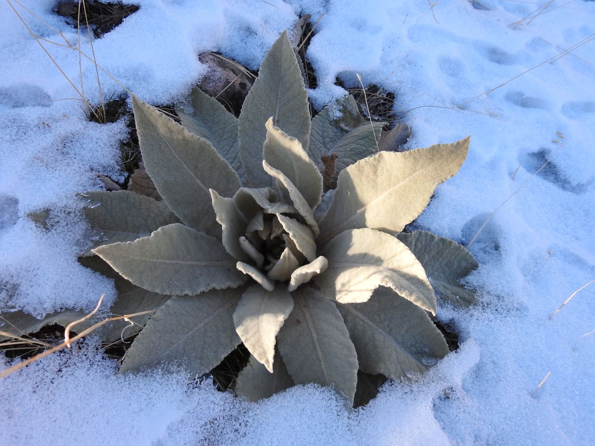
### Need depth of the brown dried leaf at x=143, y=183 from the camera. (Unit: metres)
Around 0.506 metres

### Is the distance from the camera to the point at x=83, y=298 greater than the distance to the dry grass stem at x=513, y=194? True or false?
False

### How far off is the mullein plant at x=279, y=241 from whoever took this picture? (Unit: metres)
Around 0.464 metres

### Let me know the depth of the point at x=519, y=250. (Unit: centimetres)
Around 52.3 centimetres

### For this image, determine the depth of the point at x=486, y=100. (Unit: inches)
Around 24.7 inches

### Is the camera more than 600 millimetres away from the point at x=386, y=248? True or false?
False

